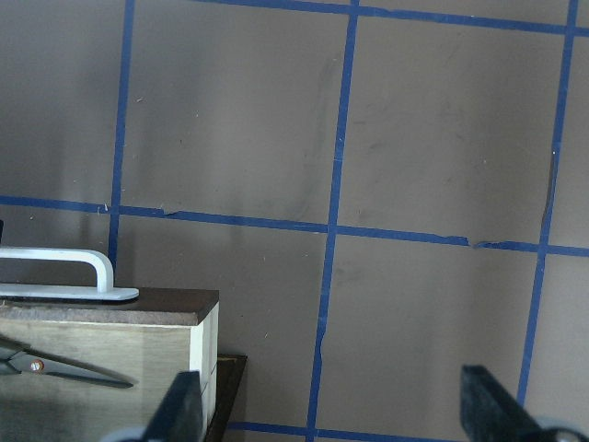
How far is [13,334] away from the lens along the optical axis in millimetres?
364

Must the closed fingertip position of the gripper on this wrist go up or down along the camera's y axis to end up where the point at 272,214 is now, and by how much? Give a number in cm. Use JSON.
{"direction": "up", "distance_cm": 6.7}

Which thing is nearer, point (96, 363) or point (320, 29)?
point (96, 363)

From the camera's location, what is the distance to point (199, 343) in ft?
1.105

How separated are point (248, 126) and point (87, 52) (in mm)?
192

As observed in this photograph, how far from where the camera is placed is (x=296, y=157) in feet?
1.549

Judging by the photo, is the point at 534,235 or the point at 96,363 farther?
the point at 534,235

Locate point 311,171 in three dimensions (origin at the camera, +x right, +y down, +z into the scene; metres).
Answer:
(0.017, -0.056, 0.473)

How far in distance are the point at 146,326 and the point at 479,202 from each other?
1.199ft

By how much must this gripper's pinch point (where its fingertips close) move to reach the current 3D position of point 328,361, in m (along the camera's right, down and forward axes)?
(0.025, 0.102, 0.330)

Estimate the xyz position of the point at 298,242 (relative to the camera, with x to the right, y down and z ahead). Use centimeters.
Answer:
(0.3, 2.2, 48.0)

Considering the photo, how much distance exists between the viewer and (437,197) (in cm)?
47.5

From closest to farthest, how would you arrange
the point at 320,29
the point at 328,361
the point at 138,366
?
1. the point at 138,366
2. the point at 320,29
3. the point at 328,361

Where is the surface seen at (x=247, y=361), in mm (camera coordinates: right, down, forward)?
(-56, 159, 489)

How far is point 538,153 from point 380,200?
18.2 centimetres

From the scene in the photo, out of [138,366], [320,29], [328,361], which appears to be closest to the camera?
[138,366]

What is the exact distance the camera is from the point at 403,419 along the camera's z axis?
19.54 inches

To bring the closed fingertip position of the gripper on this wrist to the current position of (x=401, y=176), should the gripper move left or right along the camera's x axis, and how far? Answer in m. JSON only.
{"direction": "right", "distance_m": 0.105}

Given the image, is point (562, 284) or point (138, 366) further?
point (562, 284)

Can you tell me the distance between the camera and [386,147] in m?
0.471

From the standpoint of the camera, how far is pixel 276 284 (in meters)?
0.484

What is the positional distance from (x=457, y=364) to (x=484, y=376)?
39.5 cm

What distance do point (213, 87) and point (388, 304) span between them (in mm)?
310

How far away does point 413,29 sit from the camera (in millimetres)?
461

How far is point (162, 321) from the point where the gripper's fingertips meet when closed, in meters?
0.219

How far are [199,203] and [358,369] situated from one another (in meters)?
0.263

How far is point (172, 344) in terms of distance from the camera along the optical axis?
0.363 m
